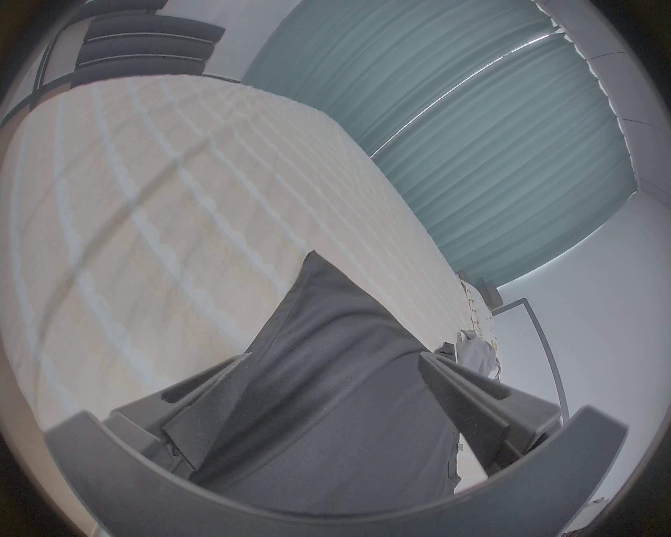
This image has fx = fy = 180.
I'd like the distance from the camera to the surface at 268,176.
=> 11.3 inches.
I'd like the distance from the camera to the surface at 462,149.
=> 40.8 inches.
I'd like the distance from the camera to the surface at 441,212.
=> 53.7 inches.
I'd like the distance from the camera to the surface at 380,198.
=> 27.2 inches.
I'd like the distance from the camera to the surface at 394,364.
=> 11.1 inches.
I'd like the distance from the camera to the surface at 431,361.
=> 3.2 inches.
